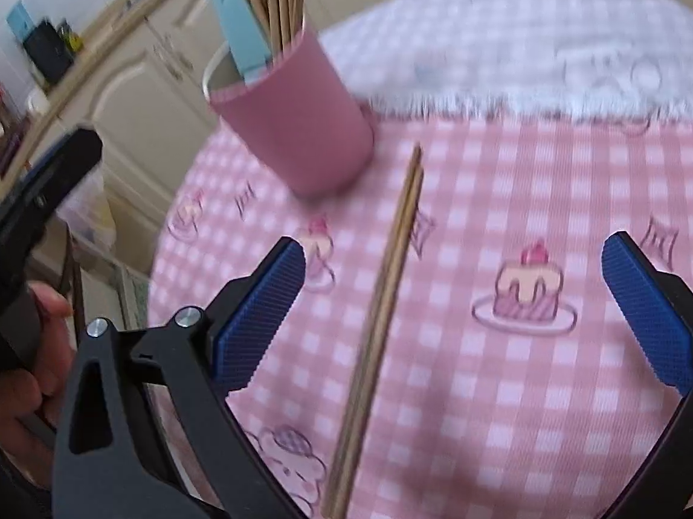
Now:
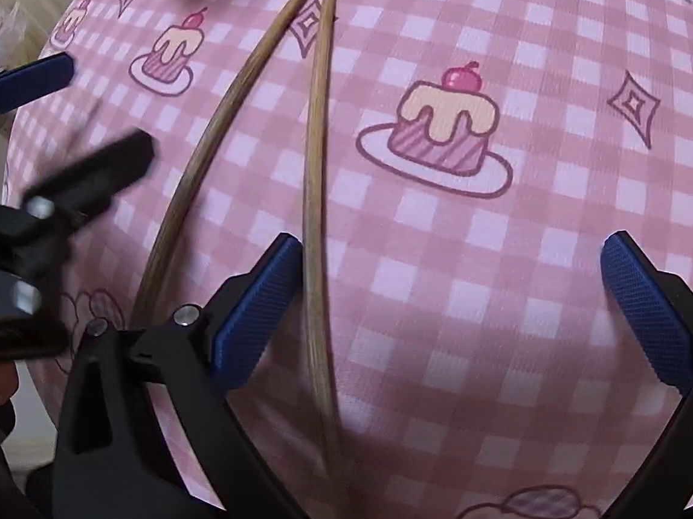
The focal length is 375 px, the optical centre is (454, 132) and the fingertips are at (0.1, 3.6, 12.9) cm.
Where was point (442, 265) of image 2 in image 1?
[539, 379]
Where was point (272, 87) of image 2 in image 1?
[404, 282]
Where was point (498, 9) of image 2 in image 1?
[550, 190]
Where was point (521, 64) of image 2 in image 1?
[573, 232]
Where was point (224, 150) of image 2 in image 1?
[389, 331]
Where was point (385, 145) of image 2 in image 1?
[491, 312]
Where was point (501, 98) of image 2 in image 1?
[563, 263]
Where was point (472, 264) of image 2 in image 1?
[558, 375]
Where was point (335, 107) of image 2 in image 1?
[451, 291]
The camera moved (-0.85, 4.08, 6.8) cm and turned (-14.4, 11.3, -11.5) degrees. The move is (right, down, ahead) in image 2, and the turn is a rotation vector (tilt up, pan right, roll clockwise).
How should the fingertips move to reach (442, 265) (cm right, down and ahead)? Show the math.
Match in image 1: (539, 379)
Lens distortion: too large to triangulate
Depth by eye ~ 11.2 cm
Right of the camera ~ -0.4 cm
Down from the camera ~ 4.2 cm
Offset = (right, down, depth) - fingertips = (-0.4, 4.2, 11.2) - (0.1, 3.6, 12.9) = (-0.5, 0.6, -1.7) cm
Between the fingers? yes
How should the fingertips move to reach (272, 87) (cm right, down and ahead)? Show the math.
Match in image 1: (404, 282)
Lens distortion: too large to triangulate
Depth by eye ~ 13.8 cm
Right of the camera ~ -7.4 cm
Down from the camera ~ -1.8 cm
Offset = (right, down, depth) - fingertips = (-7.4, -1.8, 13.8) - (0.1, 3.6, 12.9) = (-7.5, -5.4, 0.9) cm
Between the fingers? no
